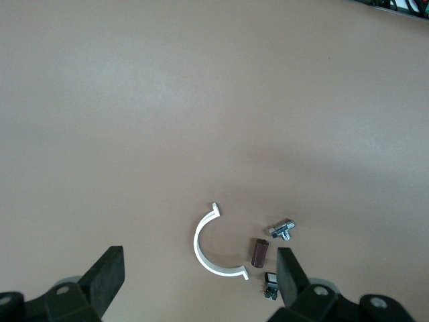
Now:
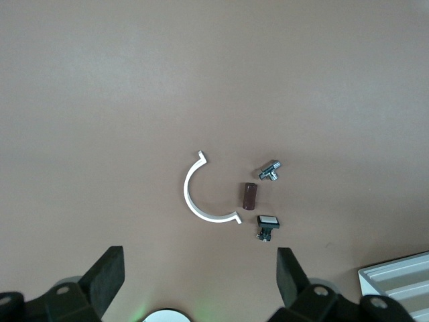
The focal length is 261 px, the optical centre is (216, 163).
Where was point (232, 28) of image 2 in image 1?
[259, 86]
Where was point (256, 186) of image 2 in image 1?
[267, 243]
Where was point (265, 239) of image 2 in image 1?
[270, 298]
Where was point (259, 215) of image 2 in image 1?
[267, 272]
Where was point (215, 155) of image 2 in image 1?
[229, 208]
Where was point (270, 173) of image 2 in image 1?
[283, 233]
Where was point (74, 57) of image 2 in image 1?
[100, 99]
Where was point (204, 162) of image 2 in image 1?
[218, 214]
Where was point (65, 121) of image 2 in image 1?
[84, 159]
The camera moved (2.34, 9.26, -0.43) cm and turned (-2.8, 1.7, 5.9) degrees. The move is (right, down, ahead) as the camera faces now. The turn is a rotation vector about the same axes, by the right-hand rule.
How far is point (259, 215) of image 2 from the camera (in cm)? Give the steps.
Same point in image 1: (267, 272)
Lens distortion: small
Without the rotation = (267, 272) rotated by (2.8, -1.7, -5.9) degrees = (268, 252)
Parallax in y = 252 - 215 = 37 px
Pixels from centre = 252 - 163 = 89 px
Depth = (focal length * move down - pixels from centre * move ahead) / parallax = (261 * 9.26 - 89 * (-0.43)) / 37 = (2416.86 - (-38.27)) / 37 = 2455.13 / 37 = 66.4 cm
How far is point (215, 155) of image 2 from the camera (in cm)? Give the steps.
Same point in image 1: (229, 208)
Lens distortion: small
Without the rotation = (229, 208) rotated by (2.8, -1.7, -5.9) degrees = (225, 194)
Parallax in y = 194 - 155 = 39 px
Pixels from centre = 194 - 163 = 31 px
Depth = (focal length * move down - pixels from centre * move ahead) / parallax = (261 * 9.26 - 31 * (-0.43)) / 39 = (2416.86 - (-13.33)) / 39 = 2430.19 / 39 = 62.3 cm
